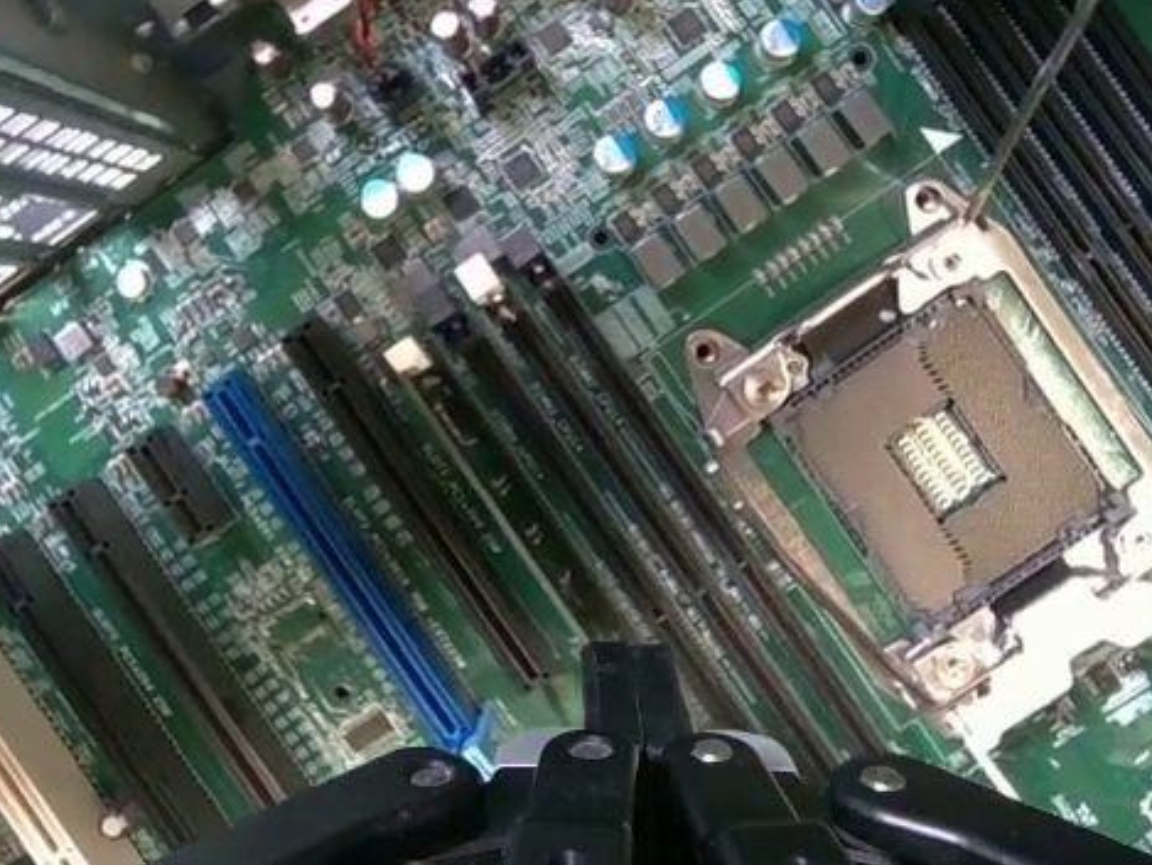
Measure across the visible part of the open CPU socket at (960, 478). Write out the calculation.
True span ≈ 8.8 cm
Opposite edges: (835, 297), (1085, 659)
Span in the image = √((1085 − 835)² + (659 − 297)²) = 440 px
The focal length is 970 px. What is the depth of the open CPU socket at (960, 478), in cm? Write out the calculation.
Depth = focal length × true span ÷ span in the image = 970 × 8.8 ÷ 440 = 19.4 cm
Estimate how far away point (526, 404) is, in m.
0.204
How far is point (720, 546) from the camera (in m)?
0.202
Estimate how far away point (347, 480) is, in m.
0.211
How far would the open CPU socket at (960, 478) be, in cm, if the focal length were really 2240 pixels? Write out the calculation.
Depth = focal length × true span ÷ span in the image = 2240 × 8.8 ÷ 440 = 44.8 cm
